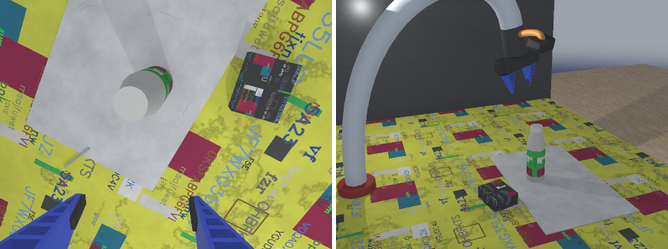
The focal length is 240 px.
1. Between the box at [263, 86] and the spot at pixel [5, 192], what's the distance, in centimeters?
46.2
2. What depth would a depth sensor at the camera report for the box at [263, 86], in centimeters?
30.1
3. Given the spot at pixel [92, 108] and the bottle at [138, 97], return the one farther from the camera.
spot at pixel [92, 108]
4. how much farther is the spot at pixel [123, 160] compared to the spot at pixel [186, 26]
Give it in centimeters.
6.8
